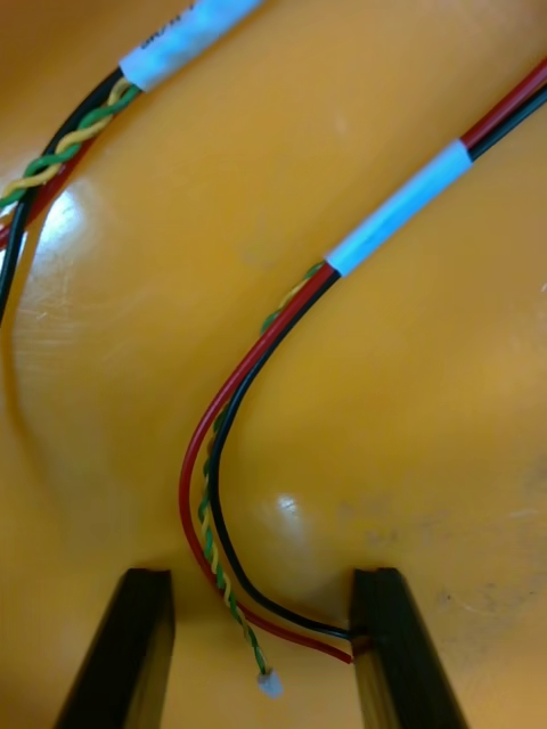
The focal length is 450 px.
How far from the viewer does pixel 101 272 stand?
0.072m

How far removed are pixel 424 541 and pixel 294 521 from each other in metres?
0.028

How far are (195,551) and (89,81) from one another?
0.085 metres

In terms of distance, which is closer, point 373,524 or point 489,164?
point 489,164

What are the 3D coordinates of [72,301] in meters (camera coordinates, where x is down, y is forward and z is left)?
(-0.010, 0.074, 0.032)

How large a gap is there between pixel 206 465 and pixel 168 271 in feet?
0.122

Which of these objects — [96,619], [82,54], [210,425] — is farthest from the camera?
[96,619]

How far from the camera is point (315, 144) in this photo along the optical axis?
6.4cm

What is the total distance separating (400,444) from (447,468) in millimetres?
11

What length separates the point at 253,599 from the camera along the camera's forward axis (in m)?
0.100

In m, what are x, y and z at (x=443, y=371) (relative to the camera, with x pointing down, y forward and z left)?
(0.001, 0.078, -0.031)

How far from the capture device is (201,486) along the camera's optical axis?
3.47 inches

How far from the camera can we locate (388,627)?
0.083 metres

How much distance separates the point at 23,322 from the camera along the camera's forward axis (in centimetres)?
7.6

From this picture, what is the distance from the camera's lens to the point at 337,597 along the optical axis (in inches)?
4.00

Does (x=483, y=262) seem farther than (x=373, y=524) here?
No

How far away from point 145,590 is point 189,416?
0.133ft

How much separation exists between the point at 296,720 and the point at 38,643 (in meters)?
0.072

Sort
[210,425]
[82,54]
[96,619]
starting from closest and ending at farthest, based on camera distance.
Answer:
[82,54] < [210,425] < [96,619]

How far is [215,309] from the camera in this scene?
7.4 centimetres

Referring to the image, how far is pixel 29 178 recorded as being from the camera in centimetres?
6.4

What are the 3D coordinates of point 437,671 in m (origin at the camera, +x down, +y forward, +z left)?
(0.052, 0.075, -0.029)
